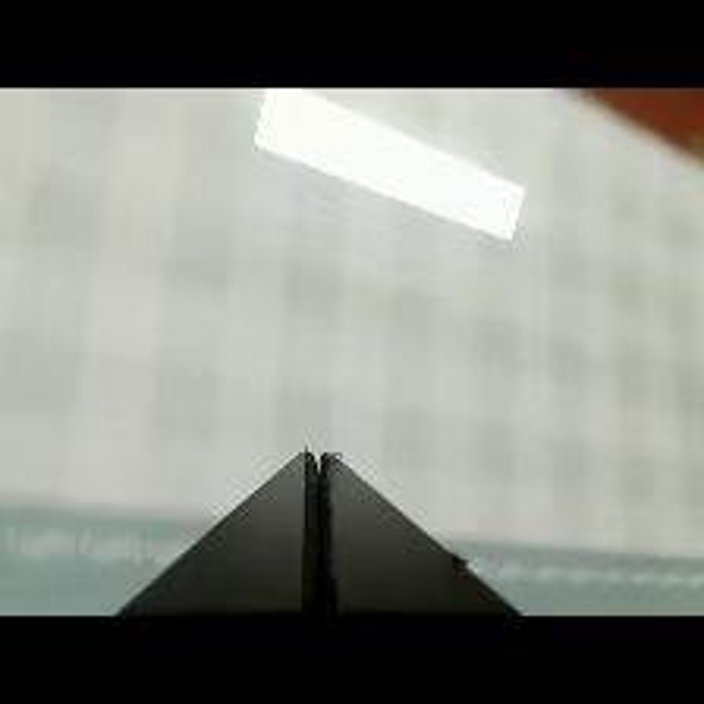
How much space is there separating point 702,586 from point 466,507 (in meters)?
0.243

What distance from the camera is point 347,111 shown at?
1.670 ft

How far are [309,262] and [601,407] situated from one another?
26.3 centimetres

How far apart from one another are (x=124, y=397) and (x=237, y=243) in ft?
0.366

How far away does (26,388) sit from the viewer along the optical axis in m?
0.362

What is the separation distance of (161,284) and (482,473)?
246mm

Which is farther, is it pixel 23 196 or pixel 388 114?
pixel 388 114

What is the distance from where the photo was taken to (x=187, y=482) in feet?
1.304

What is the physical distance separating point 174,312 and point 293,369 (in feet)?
0.256

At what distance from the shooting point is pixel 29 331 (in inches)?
14.42

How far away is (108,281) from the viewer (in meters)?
0.389

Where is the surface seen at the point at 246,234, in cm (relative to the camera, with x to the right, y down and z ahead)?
(-4.7, -7.5, 43.7)

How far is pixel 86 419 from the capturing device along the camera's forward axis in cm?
37.5

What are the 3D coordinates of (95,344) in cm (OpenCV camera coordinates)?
(-11.8, -1.0, 38.2)

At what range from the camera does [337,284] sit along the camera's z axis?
1.537 ft

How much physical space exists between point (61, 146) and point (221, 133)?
0.097 metres

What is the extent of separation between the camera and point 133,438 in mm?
386

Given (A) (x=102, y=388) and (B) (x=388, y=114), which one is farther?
(B) (x=388, y=114)

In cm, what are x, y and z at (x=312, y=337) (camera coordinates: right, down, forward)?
(-0.9, -1.6, 45.0)

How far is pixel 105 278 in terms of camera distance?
1.274 ft
